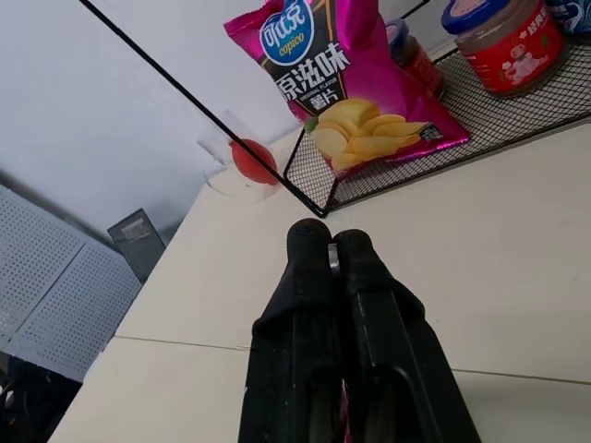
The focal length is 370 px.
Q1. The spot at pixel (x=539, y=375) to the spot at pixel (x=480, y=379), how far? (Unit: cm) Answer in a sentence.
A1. The distance of the spot at pixel (x=539, y=375) from the spot at pixel (x=480, y=379) is about 2.7 centimetres.

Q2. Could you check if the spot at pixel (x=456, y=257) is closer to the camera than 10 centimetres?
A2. No.

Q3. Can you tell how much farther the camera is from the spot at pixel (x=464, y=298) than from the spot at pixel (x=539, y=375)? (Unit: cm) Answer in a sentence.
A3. Relative to the spot at pixel (x=539, y=375), the spot at pixel (x=464, y=298) is further back by 5.1 centimetres.

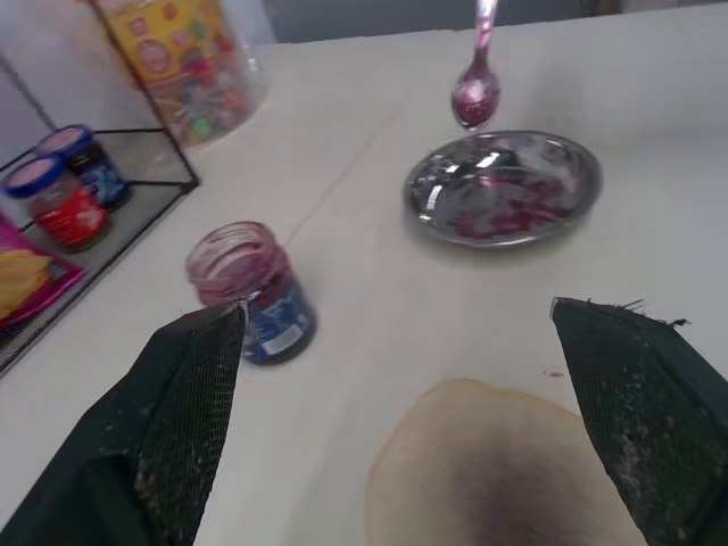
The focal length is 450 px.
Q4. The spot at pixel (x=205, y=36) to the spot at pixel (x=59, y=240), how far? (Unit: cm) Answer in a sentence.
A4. The distance of the spot at pixel (x=205, y=36) from the spot at pixel (x=59, y=240) is about 27.9 centimetres.

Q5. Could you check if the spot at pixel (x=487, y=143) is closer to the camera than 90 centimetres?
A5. Yes.

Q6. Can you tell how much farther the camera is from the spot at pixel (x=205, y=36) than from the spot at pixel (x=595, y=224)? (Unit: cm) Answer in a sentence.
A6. Relative to the spot at pixel (x=595, y=224), the spot at pixel (x=205, y=36) is further back by 20.4 centimetres.

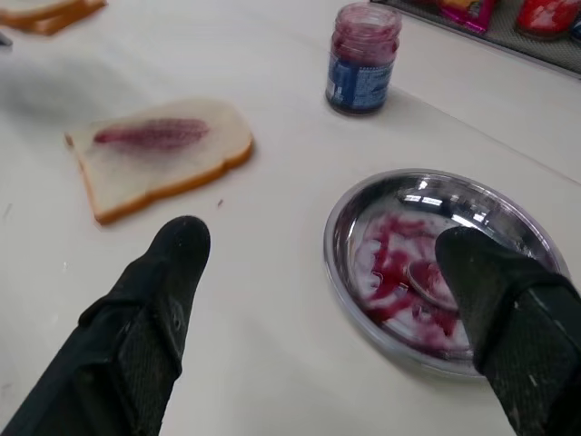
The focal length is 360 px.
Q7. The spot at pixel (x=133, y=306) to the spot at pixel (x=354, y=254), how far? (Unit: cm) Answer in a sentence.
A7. The distance of the spot at pixel (x=133, y=306) from the spot at pixel (x=354, y=254) is about 17.6 centimetres.

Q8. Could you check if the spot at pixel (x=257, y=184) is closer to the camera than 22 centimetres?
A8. No.

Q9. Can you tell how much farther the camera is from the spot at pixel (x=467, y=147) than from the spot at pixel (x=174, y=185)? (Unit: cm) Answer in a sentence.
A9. Relative to the spot at pixel (x=174, y=185), the spot at pixel (x=467, y=147) is further back by 4.1 centimetres.

